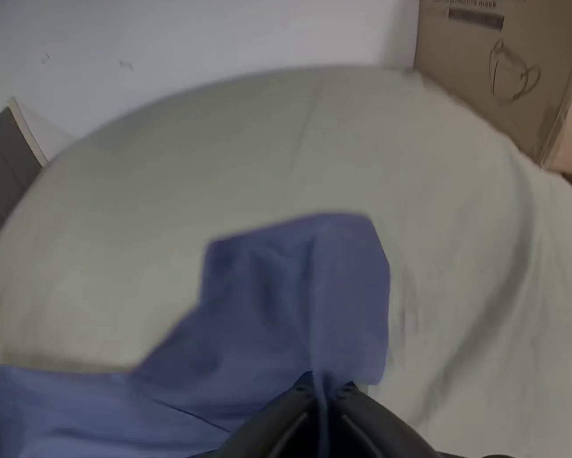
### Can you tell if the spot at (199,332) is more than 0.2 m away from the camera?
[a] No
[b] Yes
[a] No

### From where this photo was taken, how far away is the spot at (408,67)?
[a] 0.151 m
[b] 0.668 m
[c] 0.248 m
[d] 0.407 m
[b] 0.668 m

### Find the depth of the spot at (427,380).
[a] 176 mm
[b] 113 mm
[b] 113 mm

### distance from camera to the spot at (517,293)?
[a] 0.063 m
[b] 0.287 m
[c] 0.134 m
[c] 0.134 m

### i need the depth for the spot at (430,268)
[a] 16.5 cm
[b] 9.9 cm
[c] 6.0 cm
[a] 16.5 cm

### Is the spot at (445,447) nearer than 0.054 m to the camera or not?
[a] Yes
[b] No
[b] No

